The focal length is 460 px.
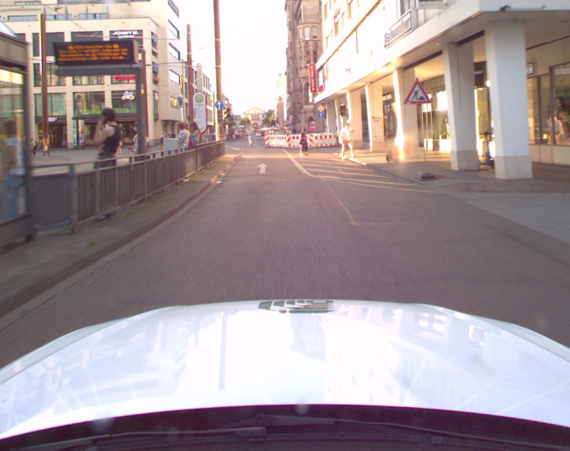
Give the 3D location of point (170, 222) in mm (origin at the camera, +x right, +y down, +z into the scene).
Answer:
(-1990, -87, 8186)

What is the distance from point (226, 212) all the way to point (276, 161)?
14.2 m

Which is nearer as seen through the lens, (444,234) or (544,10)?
(444,234)

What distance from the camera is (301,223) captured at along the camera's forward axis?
25.7 ft

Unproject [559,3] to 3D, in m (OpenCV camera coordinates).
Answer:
(6.73, -5.28, 10.29)

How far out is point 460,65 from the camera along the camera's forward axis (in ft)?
47.4

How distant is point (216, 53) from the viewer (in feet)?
92.9

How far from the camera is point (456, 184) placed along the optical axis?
1206cm

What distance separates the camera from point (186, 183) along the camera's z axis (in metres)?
12.5

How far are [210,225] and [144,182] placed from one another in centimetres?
229

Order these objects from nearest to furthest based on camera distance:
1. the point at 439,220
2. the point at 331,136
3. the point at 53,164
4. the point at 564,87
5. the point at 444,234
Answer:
1. the point at 53,164
2. the point at 444,234
3. the point at 439,220
4. the point at 564,87
5. the point at 331,136

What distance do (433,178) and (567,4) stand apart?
5.54 meters

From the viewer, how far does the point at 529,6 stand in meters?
10.3

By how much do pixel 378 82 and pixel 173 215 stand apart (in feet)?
67.2

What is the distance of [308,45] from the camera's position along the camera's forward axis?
64.0 m

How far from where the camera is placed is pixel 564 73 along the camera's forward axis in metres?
15.0

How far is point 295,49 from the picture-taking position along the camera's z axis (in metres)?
75.3

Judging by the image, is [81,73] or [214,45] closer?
[81,73]

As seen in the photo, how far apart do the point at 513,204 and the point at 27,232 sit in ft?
27.2

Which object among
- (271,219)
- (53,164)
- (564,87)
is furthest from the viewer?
(564,87)

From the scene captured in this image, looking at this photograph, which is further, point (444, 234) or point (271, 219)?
point (271, 219)

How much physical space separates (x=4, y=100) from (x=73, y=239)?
1962 millimetres

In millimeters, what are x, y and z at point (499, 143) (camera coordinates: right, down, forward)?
(5813, -2180, 12170)
